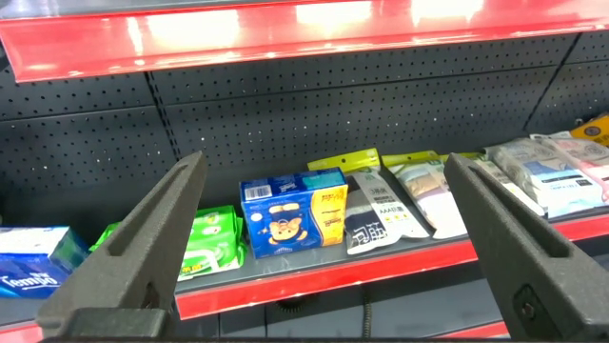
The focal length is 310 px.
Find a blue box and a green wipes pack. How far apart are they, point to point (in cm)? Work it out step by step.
Blue box: pixel (292, 204), depth: about 46.8 cm
Green wipes pack: pixel (216, 248), depth: about 46.5 cm
Offset in the image plane: about 13.2 cm
Depth offset = 46.8 - 46.5 = 0.3 cm
Distance = sqrt(offset in the image plane^2 + depth offset^2) = sqrt(13.2^2 + 0.3^2) = 13.2 cm
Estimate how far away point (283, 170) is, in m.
0.701
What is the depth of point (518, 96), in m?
0.701
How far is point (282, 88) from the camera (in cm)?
57.5
